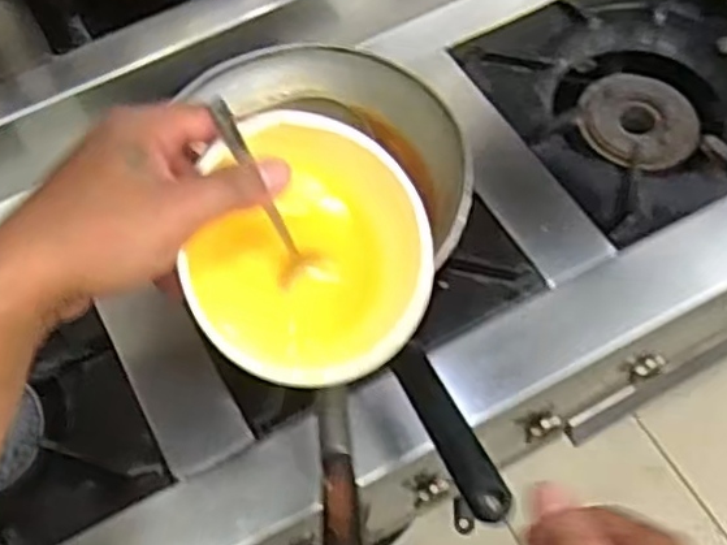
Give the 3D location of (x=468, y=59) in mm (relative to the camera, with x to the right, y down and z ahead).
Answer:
(112, -232, 923)

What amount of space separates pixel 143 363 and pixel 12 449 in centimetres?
18.9

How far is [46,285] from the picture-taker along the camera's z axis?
303 mm

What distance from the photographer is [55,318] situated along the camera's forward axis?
1.076 feet

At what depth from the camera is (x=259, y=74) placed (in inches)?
31.17

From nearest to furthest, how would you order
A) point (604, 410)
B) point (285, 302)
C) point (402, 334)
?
point (402, 334)
point (285, 302)
point (604, 410)

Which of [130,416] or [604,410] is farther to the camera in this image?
[604,410]

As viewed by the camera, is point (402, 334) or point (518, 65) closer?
point (402, 334)

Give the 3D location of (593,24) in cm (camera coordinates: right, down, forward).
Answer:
(24.8, -27.1, 93.7)

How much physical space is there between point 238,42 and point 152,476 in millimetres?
472

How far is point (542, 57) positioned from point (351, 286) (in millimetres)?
584

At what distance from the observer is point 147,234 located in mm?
312

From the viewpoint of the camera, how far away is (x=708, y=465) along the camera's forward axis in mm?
1453

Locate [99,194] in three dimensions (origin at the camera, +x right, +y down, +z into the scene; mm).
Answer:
(-102, -30, 309)

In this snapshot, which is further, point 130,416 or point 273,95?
point 273,95

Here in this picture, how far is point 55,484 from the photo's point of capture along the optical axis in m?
0.678

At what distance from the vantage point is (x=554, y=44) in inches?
36.18

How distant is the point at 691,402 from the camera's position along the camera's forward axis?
149.2cm

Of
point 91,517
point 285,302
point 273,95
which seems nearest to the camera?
point 285,302

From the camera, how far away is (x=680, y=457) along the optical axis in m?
1.458

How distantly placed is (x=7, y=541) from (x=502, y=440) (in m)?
0.481

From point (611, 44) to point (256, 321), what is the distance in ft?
2.366

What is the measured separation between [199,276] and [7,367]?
0.110 metres
